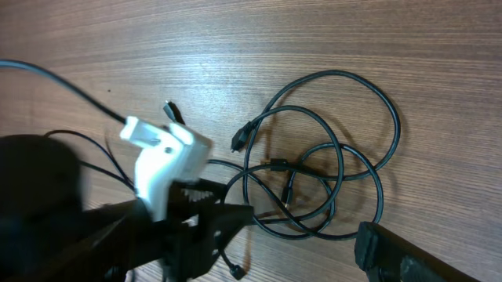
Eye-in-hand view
Is the plug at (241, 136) currently to the right of your hand?
No.
Is the straight-line distance from the robot's fingertips to the small dark connector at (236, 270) more than 60 centimetres?
No.
Relative to the photo, should the small dark connector be pushed down or up so it arrives at the plug?
Up.
